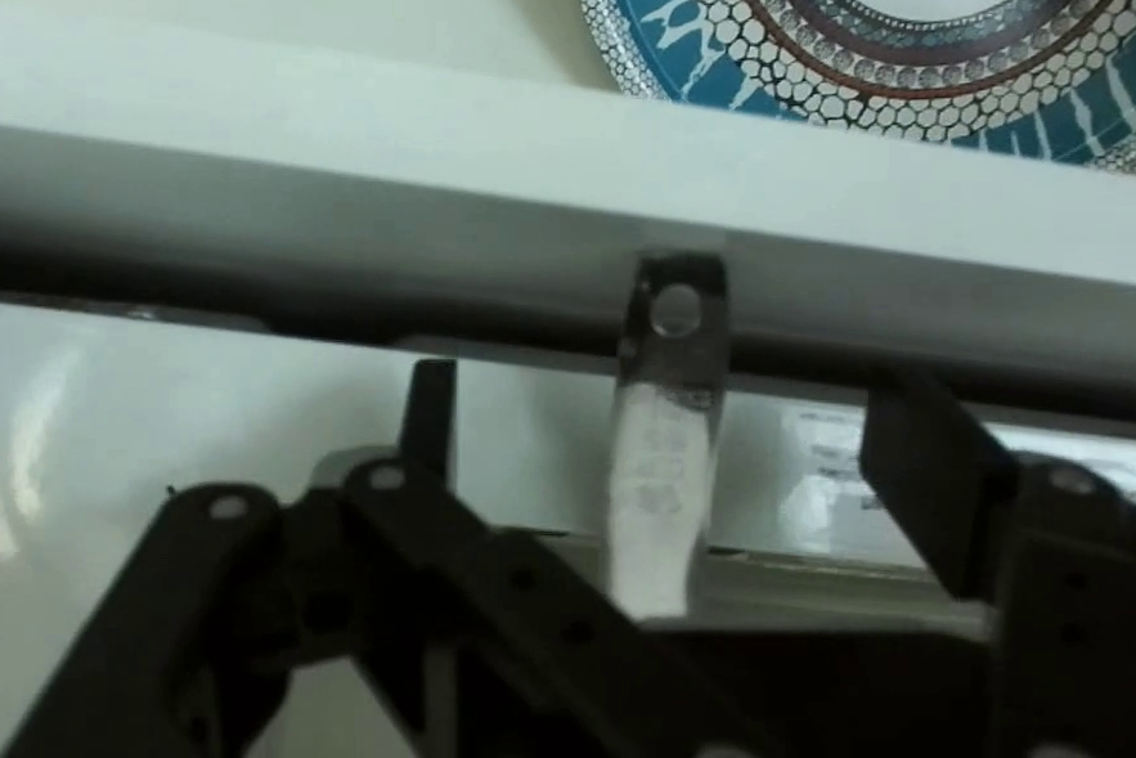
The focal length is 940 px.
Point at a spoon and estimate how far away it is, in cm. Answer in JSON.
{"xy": [665, 474], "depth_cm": 15.3}
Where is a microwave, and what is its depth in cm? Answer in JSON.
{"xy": [93, 448], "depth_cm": 16.3}
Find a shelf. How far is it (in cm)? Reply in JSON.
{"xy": [426, 129], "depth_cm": 13.6}
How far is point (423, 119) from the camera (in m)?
0.137
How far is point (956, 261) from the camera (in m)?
0.147
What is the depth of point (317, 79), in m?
0.135
